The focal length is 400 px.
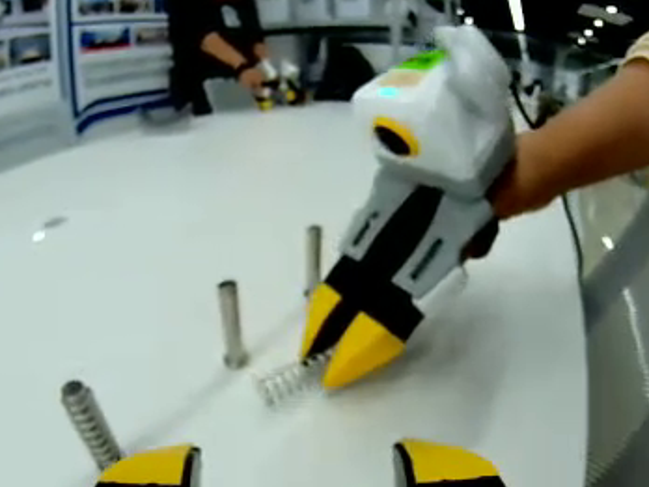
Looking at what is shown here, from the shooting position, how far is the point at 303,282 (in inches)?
12.93

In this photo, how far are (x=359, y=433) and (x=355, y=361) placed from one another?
40 mm

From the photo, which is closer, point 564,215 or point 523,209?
point 523,209

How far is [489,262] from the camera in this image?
0.372 meters

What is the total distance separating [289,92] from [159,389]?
5.179ft

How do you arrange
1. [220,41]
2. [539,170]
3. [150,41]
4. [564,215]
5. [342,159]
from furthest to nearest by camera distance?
[150,41], [220,41], [342,159], [564,215], [539,170]

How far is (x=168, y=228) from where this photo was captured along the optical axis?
1.392 feet

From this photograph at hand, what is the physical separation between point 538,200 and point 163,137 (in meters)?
0.994

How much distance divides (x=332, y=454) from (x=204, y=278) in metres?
0.199

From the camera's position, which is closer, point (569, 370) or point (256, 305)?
point (569, 370)

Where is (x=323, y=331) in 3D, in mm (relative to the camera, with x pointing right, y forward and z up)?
(0, 224, -50)

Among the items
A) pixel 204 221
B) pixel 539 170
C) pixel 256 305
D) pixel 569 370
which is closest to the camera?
pixel 539 170

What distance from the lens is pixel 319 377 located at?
0.227 m

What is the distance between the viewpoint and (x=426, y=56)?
0.188 meters

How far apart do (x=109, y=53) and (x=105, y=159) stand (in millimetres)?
1734

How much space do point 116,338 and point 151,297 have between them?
5.5cm

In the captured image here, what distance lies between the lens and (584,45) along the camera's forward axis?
13.836 feet

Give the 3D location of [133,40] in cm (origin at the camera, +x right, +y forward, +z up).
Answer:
(-118.0, 207.5, 131.6)

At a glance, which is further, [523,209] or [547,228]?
[547,228]

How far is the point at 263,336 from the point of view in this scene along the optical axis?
10.38 inches

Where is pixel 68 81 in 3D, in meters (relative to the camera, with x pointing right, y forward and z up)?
(-1.431, 1.780, 0.953)

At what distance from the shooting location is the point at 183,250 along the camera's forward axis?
374 mm

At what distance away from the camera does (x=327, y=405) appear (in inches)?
8.24
